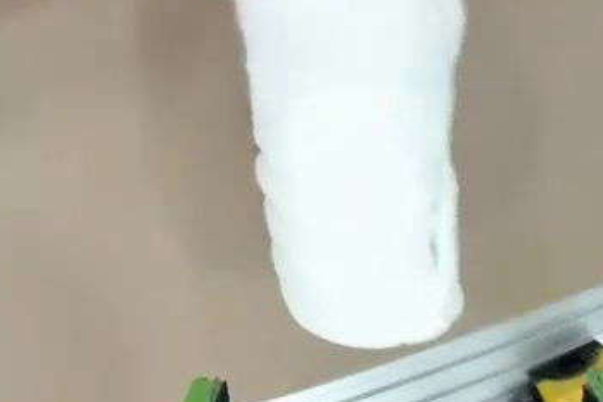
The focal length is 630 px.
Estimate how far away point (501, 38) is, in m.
0.293
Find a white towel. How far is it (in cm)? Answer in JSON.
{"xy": [349, 76], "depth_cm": 20.6}
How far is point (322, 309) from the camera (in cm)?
24.6
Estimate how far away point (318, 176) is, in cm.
22.1
